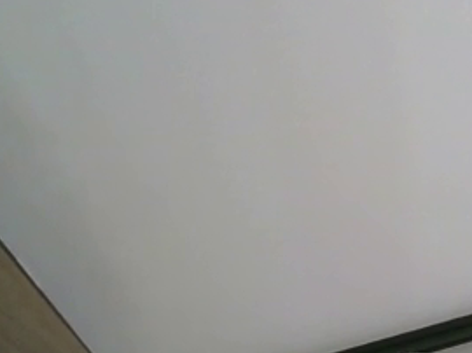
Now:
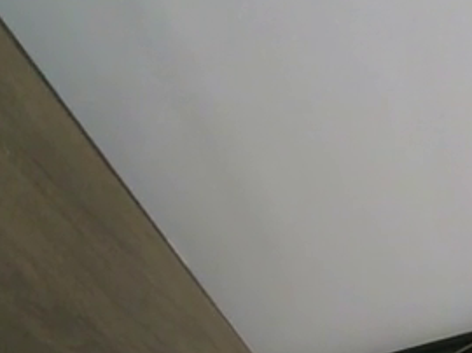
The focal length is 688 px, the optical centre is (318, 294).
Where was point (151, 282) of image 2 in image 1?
out of view
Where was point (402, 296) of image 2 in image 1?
[265, 319]
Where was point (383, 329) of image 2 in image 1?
[246, 352]
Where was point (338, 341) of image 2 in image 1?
out of view
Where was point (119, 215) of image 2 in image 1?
out of view
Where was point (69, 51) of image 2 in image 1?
out of view
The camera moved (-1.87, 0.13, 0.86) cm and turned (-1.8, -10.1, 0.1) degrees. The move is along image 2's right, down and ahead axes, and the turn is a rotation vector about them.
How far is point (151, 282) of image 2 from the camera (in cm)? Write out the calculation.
Same point in image 1: out of view, so can't triangulate
Depth by eye ≈ 60.6 cm
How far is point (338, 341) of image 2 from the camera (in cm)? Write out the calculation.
Same point in image 1: out of view, so can't triangulate
Depth by eye ≈ 91.5 cm
